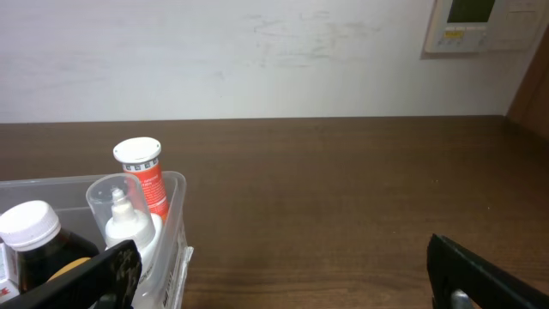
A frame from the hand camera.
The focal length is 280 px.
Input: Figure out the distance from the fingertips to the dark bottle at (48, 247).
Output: Measured from the fingertips, the dark bottle at (48, 247) is 192 mm away.
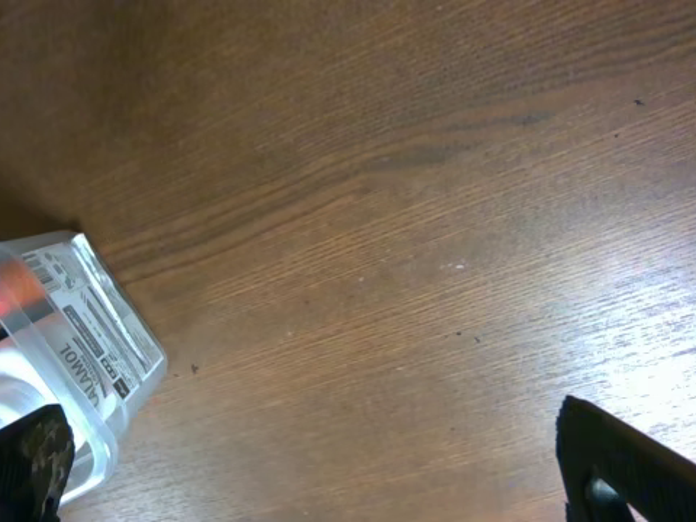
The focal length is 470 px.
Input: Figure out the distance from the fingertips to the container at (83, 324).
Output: Measured from the fingertips, the container at (83, 324) is 185 mm away.
